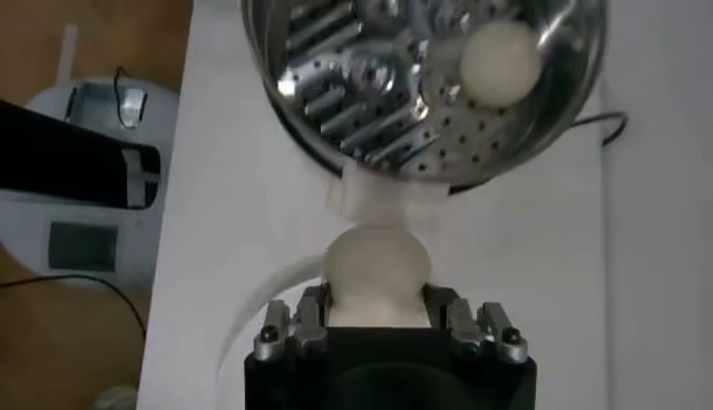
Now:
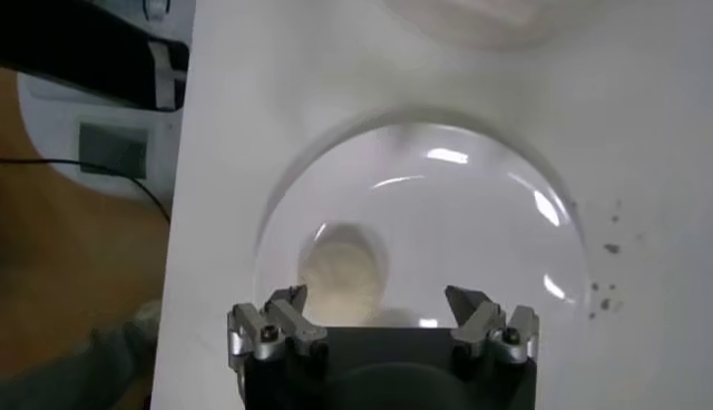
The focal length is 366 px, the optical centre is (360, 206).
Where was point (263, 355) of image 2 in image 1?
on the gripper
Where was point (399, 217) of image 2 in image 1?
hidden
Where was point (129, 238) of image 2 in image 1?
[94, 324]
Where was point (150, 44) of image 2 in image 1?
[124, 151]
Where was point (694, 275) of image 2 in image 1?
[562, 373]
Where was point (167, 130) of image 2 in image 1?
[137, 227]
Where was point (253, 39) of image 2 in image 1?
[214, 202]
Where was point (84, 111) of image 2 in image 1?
[56, 211]
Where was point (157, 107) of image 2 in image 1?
[128, 206]
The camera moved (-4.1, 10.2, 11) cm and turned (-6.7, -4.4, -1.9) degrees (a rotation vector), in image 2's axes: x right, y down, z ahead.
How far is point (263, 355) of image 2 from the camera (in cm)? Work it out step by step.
Same point in image 1: it moves with the camera, so can't triangulate
Depth ≈ 14.1 cm
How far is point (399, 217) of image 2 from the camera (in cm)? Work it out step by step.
Same point in image 1: hidden, so can't triangulate
Depth ≈ 35.5 cm
